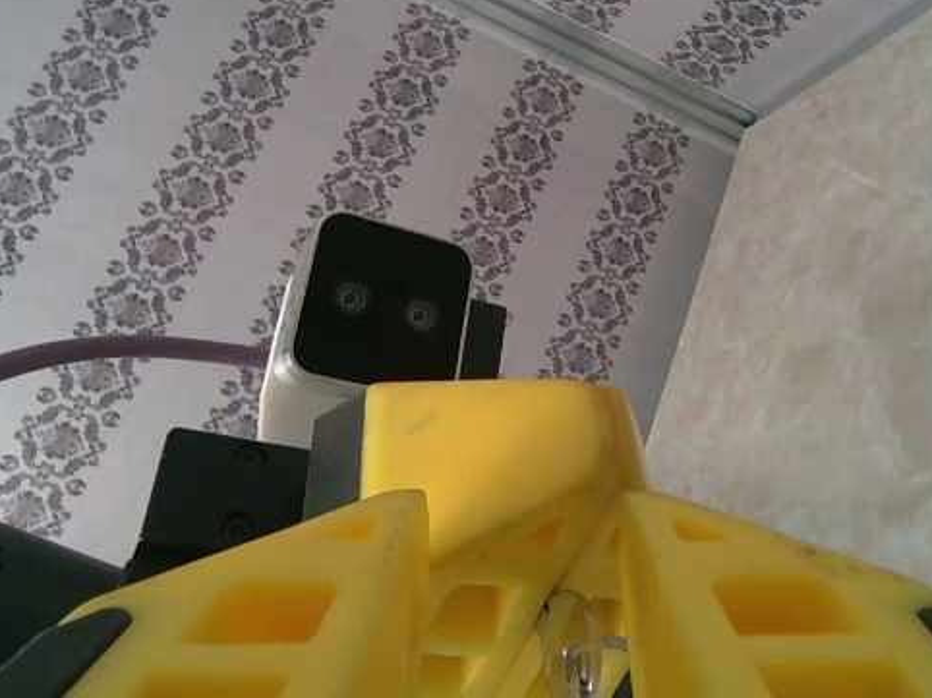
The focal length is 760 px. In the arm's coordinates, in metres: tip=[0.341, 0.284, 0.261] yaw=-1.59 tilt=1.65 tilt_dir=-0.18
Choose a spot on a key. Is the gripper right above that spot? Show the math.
Key: pixel (577, 658)
Where the gripper would land: (527, 529)
Error right in the image ≈ -0.018 m, ignoring height (the point only appears right of the landing spot because of the viewpoint)
Error up in the image ≈ 0.005 m, ignoring height (the point only appears below the landing spot because of the viewpoint)
Image right, in the arm's axes = (cos(yaw), sin(yaw)) = (cos(-1.59), sin(-1.59)) = (-0.019, -1.000)
Image up, in the arm's axes = (-sin(yaw), cos(yaw)) = (1.000, -0.019)
Move = error right × image right + error up × image up = -0.018 × (-0.019, -1.000) + 0.005 × (1.000, -0.019) = (0.005, 0.018) m
Goal = tip + move = (0.341, 0.284) + (0.005, 0.018) = (0.346, 0.302) m
Length of the move = √(0.005² + 0.018²) = 0.019 m
Lined up (within 0.02 m)? 0.019 < 0.02, so yes
